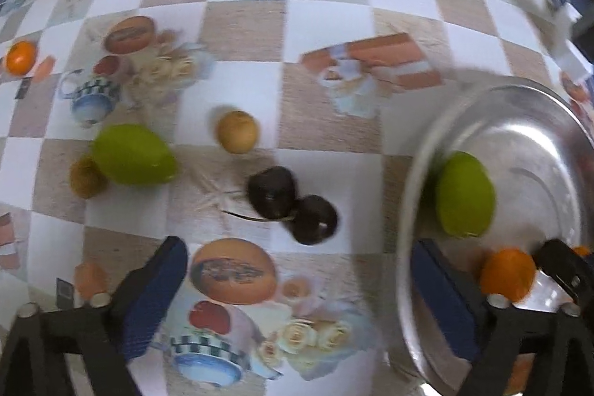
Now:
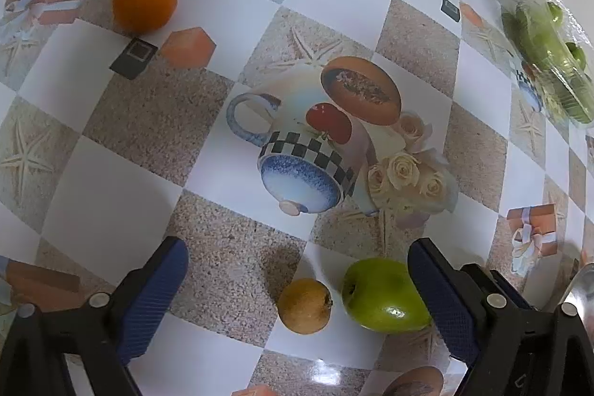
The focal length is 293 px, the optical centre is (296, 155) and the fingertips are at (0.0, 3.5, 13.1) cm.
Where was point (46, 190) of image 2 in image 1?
out of view
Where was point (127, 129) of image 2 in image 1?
[23, 122]
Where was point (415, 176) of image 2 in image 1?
[167, 68]
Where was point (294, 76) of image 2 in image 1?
[89, 52]
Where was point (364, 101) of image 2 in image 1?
[129, 41]
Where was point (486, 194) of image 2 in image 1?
[256, 51]
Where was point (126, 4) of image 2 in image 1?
[11, 65]
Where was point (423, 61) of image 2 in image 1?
out of view
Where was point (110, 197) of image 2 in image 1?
[19, 160]
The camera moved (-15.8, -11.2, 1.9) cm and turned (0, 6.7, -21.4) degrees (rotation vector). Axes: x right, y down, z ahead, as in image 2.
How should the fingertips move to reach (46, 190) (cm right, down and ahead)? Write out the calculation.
In image 1: out of view, so can't triangulate
Estimated depth ≈ 11.4 cm
Right of the camera ≈ -13.4 cm
Down from the camera ≈ 1.9 cm
Offset = (right, down, depth) - fingertips = (-13.4, 1.9, 11.4) - (0.0, 3.5, 13.1) = (-13.4, -1.6, -1.7) cm
Between the fingers? no
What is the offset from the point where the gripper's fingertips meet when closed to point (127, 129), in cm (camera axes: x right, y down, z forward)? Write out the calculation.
In image 1: (23, 122)
Lens distortion: too large to triangulate
Estimated depth ≈ 13.3 cm
Right of the camera ≈ -8.7 cm
Down from the camera ≈ -1.4 cm
Offset = (right, down, depth) - fingertips = (-8.7, -1.4, 13.3) - (0.0, 3.5, 13.1) = (-8.7, -4.9, 0.2) cm
Between the fingers? no
